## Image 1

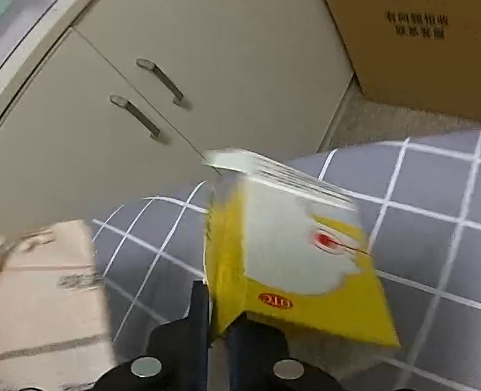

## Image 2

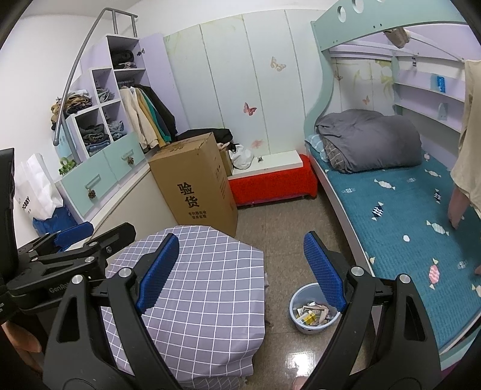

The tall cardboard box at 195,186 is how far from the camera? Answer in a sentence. It's about 50.5 inches away.
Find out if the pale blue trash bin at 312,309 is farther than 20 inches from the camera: yep
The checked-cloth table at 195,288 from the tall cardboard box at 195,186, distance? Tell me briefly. ~35.9 inches
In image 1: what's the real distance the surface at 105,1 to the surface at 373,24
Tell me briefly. Approximately 24.8 inches.
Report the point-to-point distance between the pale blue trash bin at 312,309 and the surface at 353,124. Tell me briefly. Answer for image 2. approx 55.1 inches
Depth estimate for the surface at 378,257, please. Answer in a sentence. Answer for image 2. I'd estimate 23.4 inches.
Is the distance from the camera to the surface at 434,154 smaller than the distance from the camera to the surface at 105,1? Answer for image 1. yep
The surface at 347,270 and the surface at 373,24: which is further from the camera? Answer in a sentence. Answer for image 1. It would be the surface at 373,24.
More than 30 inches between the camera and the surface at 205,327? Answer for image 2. nope
